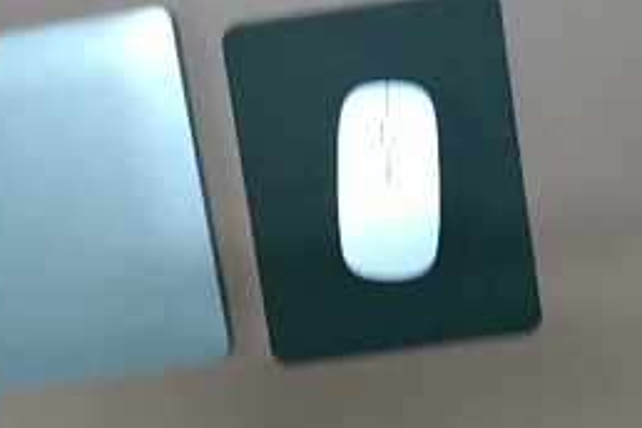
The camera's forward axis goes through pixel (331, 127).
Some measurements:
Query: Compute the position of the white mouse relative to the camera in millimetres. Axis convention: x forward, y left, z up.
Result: (550, -32, -14)
